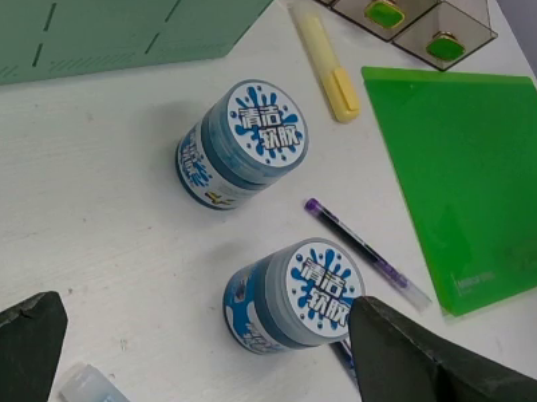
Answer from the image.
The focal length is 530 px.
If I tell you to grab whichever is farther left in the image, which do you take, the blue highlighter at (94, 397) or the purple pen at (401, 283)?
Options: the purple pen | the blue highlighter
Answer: the blue highlighter
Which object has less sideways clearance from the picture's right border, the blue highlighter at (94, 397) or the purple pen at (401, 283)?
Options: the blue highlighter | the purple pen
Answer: the purple pen
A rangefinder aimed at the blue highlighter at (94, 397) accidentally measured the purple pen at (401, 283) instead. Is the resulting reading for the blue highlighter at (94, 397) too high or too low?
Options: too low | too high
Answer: too high
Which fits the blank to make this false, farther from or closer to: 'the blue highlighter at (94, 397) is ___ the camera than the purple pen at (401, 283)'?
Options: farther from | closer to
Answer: farther from
